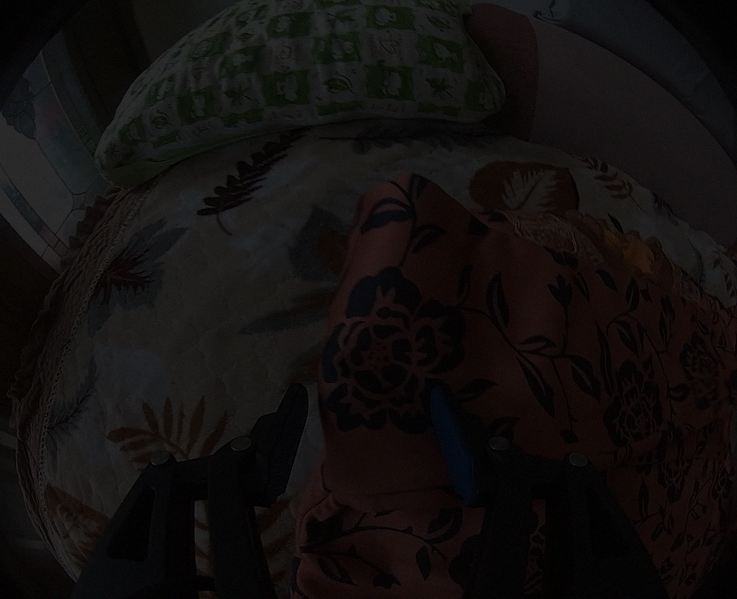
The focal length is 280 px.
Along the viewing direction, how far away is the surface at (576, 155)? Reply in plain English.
Measured from the camera, the surface at (576, 155) is 0.277 meters away.
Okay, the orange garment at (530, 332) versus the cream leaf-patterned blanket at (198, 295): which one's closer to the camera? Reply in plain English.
Out of the orange garment at (530, 332) and the cream leaf-patterned blanket at (198, 295), closest to the camera is the orange garment.
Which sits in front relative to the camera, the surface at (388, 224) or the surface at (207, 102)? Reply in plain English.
Of the surface at (388, 224) and the surface at (207, 102), nearest the camera position is the surface at (388, 224).
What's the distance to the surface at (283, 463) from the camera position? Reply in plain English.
The distance between the camera and the surface at (283, 463) comes out to 0.079 meters.
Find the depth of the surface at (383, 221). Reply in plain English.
Relative to the camera, the surface at (383, 221) sits at a depth of 0.137 meters.
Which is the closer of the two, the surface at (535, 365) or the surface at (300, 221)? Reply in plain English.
In the comparison between the surface at (535, 365) and the surface at (300, 221), the closer to the camera is the surface at (535, 365).
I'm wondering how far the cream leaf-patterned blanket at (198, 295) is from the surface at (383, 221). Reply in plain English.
Taking depth into account, the surface at (383, 221) and the cream leaf-patterned blanket at (198, 295) are 0.146 meters apart.
